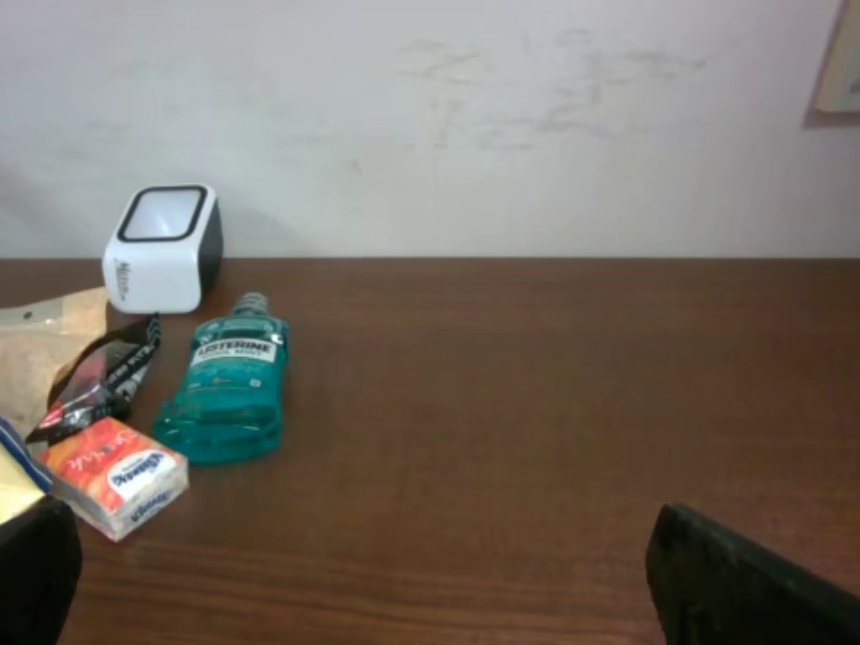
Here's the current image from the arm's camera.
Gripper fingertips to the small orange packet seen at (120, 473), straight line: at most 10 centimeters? no
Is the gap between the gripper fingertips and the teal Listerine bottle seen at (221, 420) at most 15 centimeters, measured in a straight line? no
